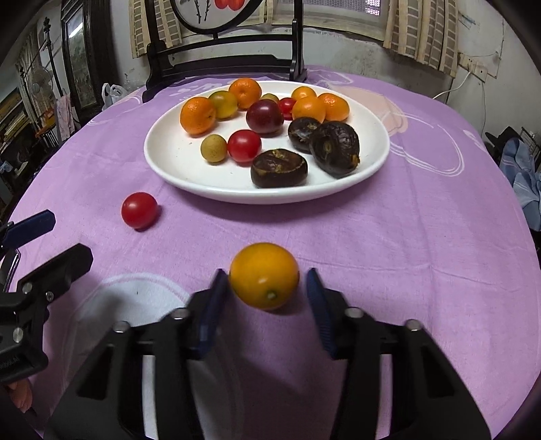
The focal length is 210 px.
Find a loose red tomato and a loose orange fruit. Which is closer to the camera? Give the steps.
Loose red tomato: pixel (139, 210), depth: about 13.8 cm
Loose orange fruit: pixel (264, 276), depth: about 9.3 cm
Depths: 9.3 < 13.8
Answer: loose orange fruit
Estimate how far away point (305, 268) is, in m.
0.130
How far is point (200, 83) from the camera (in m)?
0.369
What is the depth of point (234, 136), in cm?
16.8
